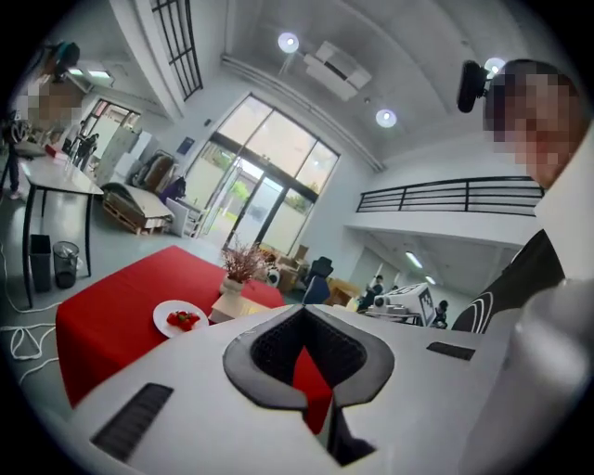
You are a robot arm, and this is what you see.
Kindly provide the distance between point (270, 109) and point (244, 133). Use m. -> Close to 1.184 m.
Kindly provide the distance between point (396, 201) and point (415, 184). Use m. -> Close to 0.655 m.
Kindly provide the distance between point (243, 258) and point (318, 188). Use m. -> Close to 4.014 m.
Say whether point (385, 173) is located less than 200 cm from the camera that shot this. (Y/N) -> N
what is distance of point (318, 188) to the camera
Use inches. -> 162.5 in, roughly.
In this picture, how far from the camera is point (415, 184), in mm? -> It's about 2791 mm away.
